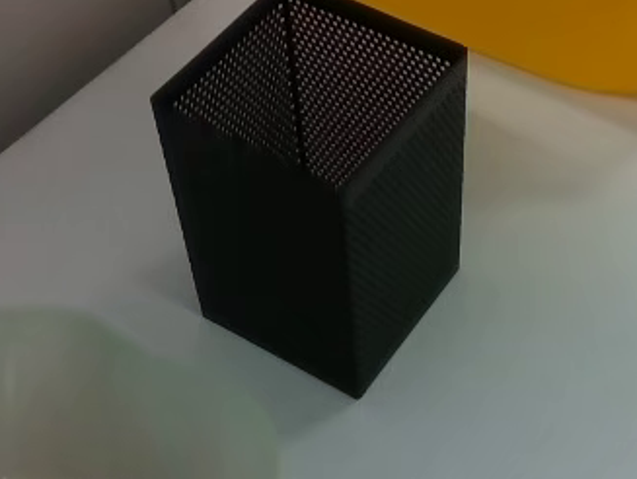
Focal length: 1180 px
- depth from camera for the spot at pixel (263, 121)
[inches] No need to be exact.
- 16 inches
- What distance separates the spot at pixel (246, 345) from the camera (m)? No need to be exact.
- 0.43 meters
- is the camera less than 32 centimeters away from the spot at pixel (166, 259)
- no
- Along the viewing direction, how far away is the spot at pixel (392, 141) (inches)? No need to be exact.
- 14 inches
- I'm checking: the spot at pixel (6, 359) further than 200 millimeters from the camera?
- yes
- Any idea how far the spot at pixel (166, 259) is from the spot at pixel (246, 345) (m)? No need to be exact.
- 0.05 meters
